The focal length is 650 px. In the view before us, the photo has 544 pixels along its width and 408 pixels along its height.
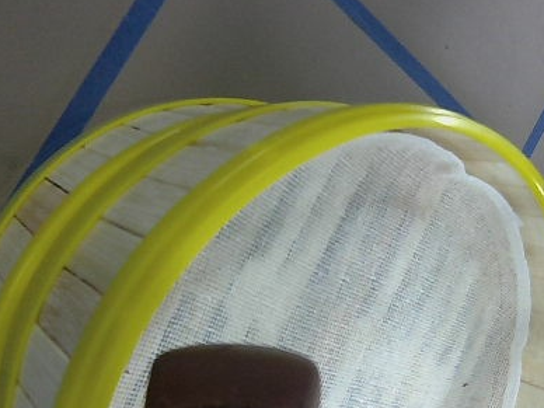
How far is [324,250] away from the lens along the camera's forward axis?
234 millimetres

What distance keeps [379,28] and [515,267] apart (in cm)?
14.2

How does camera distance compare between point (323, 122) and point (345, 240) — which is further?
point (345, 240)

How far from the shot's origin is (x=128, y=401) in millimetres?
199

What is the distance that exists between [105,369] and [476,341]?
0.183 metres

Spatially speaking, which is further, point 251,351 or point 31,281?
point 31,281

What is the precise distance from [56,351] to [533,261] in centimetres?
19.3

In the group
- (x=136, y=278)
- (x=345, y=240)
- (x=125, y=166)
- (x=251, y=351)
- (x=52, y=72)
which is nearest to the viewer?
(x=251, y=351)

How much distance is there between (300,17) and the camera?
1.023 feet

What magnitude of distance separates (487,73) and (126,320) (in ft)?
0.950

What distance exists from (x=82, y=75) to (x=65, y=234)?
0.310 feet

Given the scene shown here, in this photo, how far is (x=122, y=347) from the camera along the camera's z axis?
163 millimetres

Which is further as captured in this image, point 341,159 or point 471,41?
point 471,41

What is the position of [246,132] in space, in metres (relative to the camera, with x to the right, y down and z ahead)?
(-0.007, -0.021, 0.195)

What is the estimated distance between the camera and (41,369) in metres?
0.177

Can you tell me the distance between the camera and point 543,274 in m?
0.268

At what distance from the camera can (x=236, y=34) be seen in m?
0.298

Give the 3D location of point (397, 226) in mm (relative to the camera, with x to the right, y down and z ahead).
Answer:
(49, 9, 251)

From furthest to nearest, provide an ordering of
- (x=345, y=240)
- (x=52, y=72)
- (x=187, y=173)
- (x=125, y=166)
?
(x=52, y=72) > (x=345, y=240) > (x=125, y=166) > (x=187, y=173)

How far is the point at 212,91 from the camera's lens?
0.297 m

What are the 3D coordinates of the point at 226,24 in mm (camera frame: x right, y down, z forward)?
(-20, -79, 295)

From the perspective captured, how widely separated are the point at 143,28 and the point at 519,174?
16.3 cm

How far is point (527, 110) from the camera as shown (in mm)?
401
